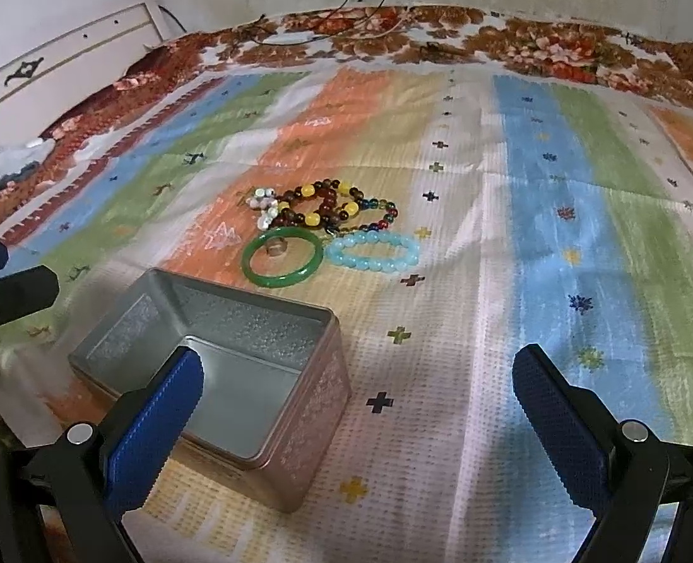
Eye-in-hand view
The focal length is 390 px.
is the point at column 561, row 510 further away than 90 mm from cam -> yes
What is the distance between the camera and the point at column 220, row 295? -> about 22.9 cm
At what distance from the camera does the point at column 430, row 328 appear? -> about 26.6 cm
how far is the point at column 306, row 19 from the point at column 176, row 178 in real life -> about 83.1 cm
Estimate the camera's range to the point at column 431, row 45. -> about 79.3 cm
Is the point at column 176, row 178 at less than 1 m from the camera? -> yes
